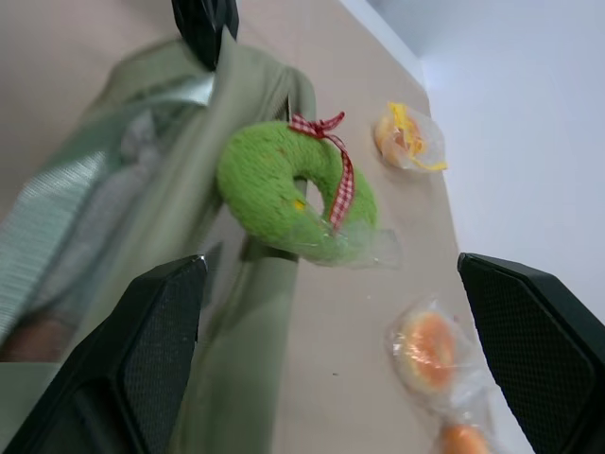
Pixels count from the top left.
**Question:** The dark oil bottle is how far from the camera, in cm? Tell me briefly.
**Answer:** There isn't a dark oil bottle in this view.

